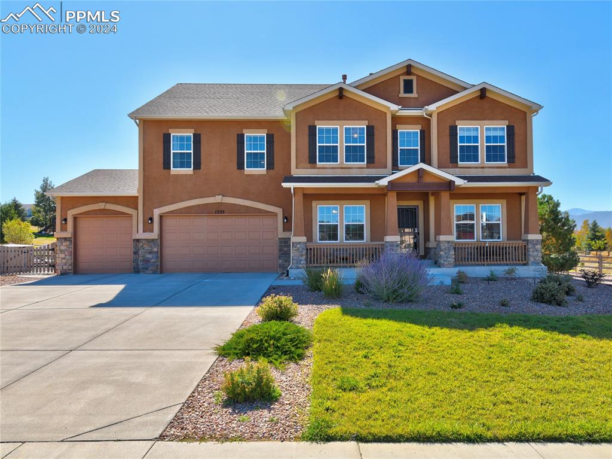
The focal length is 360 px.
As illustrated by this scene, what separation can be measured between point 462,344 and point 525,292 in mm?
5943

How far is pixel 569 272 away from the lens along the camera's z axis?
63.6 feet

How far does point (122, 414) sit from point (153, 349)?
201 centimetres

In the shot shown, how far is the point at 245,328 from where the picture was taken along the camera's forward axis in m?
6.88

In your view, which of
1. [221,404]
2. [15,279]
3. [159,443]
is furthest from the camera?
[15,279]

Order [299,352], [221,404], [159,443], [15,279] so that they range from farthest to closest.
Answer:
[15,279] → [299,352] → [221,404] → [159,443]

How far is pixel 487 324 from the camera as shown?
6918mm

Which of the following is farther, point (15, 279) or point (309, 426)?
point (15, 279)

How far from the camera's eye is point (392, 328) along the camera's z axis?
6.56 metres

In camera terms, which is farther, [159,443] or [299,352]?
[299,352]

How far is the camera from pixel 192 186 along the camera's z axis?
15758 millimetres

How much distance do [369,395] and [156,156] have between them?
1446 cm

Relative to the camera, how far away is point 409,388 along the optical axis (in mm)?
4426

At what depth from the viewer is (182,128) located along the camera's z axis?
1570cm

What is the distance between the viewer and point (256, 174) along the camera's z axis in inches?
624

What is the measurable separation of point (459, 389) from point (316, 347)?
7.28 feet

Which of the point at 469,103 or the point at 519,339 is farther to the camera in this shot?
the point at 469,103

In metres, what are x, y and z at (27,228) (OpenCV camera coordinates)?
(-21.08, -0.09, 27.42)

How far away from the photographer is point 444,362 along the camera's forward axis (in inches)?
202

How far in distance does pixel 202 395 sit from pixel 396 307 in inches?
212

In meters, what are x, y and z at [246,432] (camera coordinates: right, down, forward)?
(-0.60, 2.04, 3.64)

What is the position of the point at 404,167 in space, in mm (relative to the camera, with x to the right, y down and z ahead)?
(4212, -2621, 15414)

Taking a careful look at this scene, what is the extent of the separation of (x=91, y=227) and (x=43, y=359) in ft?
39.8
